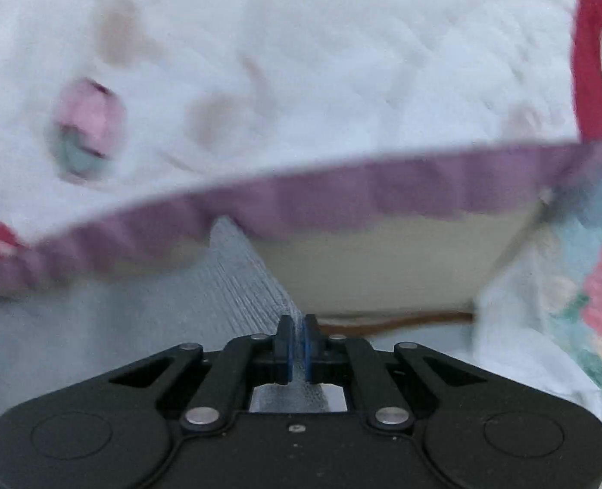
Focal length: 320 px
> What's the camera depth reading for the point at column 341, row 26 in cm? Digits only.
15.7
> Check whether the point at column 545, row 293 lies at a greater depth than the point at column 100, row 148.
Yes.
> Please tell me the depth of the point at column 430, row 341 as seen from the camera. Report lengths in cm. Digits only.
27.5
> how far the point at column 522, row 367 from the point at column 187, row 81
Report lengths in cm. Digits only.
36.1
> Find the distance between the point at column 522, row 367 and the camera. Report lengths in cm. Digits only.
23.3
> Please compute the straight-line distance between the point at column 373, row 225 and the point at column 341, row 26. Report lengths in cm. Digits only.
14.9
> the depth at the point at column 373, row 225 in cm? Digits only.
24.7
